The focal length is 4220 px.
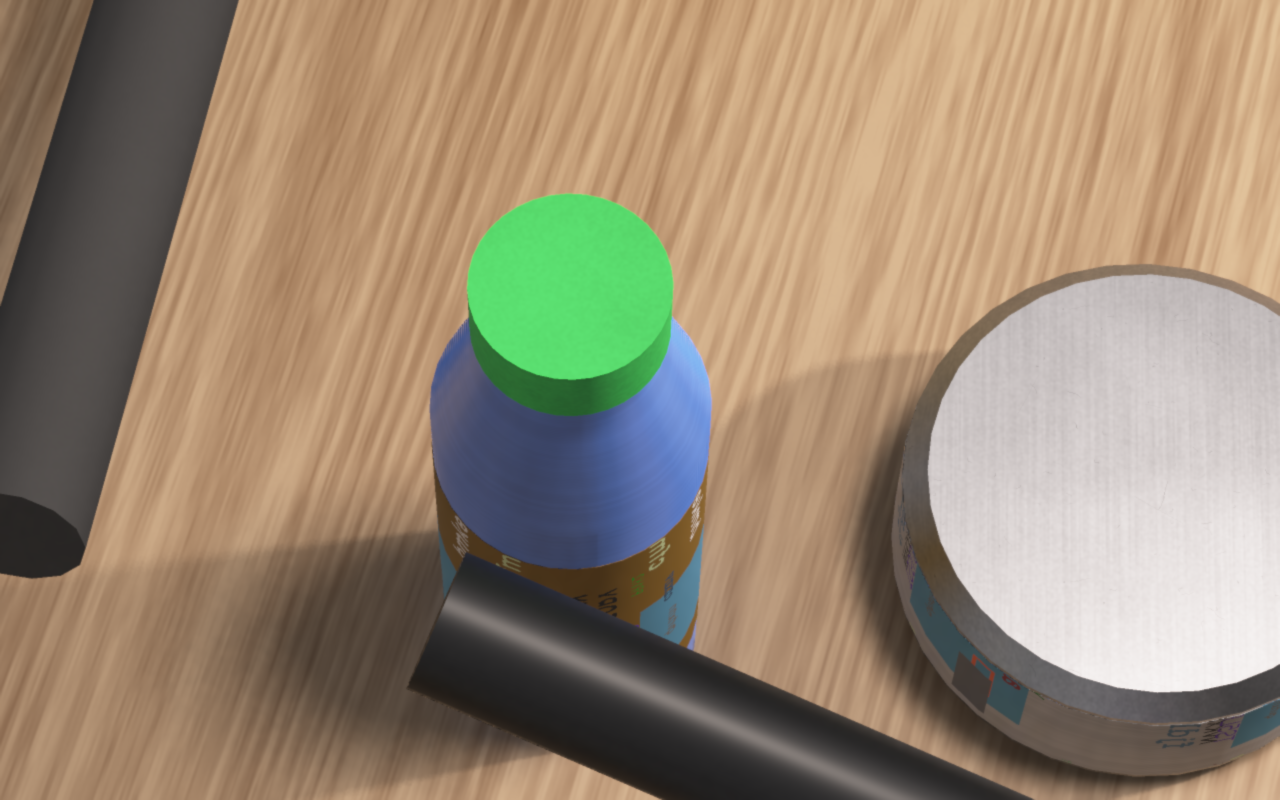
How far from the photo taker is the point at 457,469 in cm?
64.4

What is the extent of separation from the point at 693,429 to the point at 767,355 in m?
0.120

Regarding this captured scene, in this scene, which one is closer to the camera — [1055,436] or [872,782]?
[872,782]

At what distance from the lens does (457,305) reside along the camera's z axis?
76.5 cm

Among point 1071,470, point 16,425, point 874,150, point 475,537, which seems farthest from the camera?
point 874,150

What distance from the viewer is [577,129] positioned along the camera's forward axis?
78.0cm

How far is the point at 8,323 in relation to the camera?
2.003 feet

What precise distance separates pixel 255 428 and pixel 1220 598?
0.175 m

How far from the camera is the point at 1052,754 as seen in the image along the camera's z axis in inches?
28.50

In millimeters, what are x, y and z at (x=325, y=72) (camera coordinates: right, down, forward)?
(-58, -61, 784)

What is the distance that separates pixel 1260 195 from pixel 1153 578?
101mm

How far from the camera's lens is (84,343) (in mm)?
607

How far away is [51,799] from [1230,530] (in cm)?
20.7

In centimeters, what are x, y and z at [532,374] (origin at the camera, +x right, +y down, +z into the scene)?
(-1.5, -0.4, 60.7)

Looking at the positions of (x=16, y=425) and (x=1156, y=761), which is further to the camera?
(x=1156, y=761)

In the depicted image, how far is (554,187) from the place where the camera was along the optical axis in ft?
2.542

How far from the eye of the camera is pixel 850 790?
608mm
